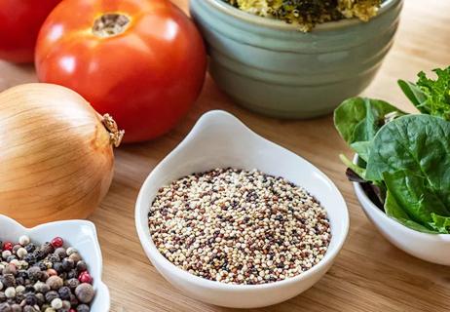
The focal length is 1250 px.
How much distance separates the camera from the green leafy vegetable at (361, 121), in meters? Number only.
0.548
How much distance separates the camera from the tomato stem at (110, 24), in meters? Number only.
0.572
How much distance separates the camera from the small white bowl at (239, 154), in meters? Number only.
0.560
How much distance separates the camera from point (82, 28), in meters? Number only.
0.567
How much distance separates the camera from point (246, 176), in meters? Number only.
0.550
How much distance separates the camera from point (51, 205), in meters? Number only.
0.522
